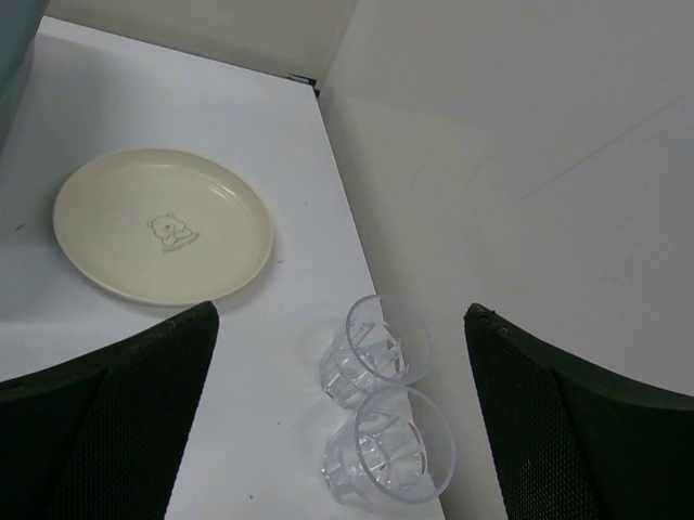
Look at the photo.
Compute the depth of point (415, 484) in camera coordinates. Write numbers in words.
Fourteen inches.
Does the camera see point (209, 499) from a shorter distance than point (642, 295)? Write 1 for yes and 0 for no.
0
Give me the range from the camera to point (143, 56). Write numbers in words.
Twenty-three inches.
